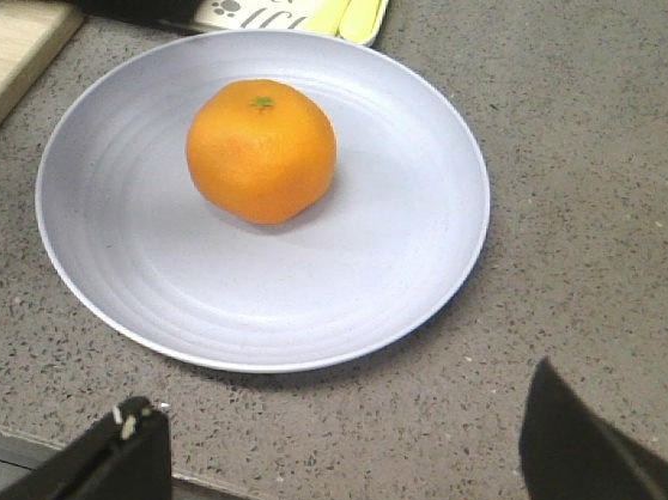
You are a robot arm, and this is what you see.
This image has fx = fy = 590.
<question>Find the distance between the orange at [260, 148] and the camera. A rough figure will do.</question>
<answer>roughly 27 cm</answer>
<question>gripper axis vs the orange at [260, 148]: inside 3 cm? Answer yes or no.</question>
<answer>no</answer>
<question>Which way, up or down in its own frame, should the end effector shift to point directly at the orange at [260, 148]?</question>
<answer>up</answer>
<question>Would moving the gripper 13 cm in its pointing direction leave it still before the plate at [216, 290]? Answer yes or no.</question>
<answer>yes</answer>
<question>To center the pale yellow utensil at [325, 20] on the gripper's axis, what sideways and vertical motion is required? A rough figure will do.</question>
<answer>1 cm left; 9 cm up</answer>
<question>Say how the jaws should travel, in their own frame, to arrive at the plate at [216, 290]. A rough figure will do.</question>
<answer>6 cm left; 4 cm down; 17 cm forward</answer>
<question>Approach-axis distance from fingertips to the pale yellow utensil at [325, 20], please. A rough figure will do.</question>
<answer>roughly 35 cm</answer>
